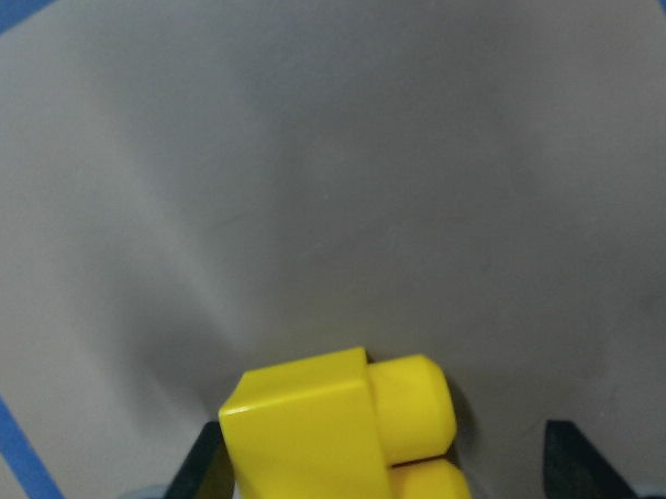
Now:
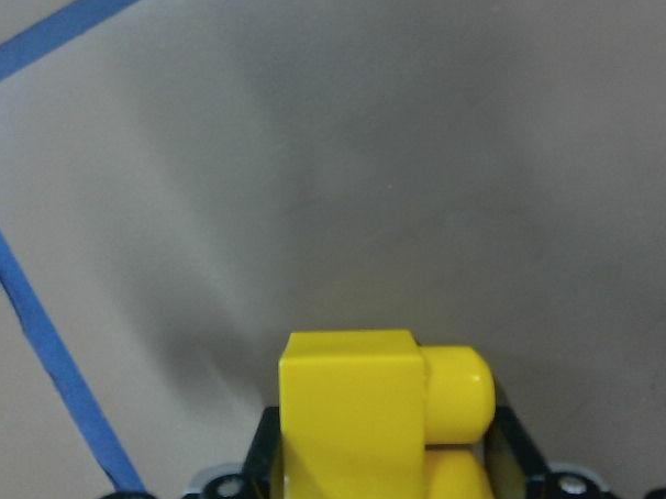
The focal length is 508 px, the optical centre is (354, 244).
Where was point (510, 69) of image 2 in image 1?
[459, 7]
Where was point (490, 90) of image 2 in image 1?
[436, 33]
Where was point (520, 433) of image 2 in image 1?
on the gripper
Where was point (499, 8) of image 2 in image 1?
out of view
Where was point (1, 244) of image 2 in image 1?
out of view
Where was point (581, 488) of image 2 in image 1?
on the gripper
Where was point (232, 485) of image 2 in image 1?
on the gripper
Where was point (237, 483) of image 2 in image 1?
on the gripper
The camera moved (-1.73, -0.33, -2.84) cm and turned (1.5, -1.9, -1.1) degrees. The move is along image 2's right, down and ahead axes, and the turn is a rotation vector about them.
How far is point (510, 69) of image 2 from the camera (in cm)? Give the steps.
Match in image 1: (459, 7)
Lens distortion: small
With the camera's turn undone = (459, 7) rotated by (-1.5, 1.9, 1.1) degrees = (480, 23)
Disparity in y = 23 - 69 = -46 px
Pixels from centre = 23 - 244 = -221 px
Depth = (focal length × move down - pixels from centre × move ahead) / disparity = (508 × (-0.33) - (-221) × (-2.84)) / (-46) = (-167.64 - 627.64) / (-46) = -795.28 / (-46) = 17.3 cm
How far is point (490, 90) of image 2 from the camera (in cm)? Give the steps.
Match in image 1: (436, 33)
Lens distortion: small
With the camera's turn undone = (436, 33) rotated by (-1.5, 1.9, 1.1) degrees = (456, 49)
Disparity in y = 49 - 90 = -41 px
Pixels from centre = 49 - 244 = -195 px
Depth = (focal length × move down - pixels from centre × move ahead) / disparity = (508 × (-0.33) - (-195) × (-2.84)) / (-41) = (-167.64 - 553.8) / (-41) = -721.44 / (-41) = 17.6 cm
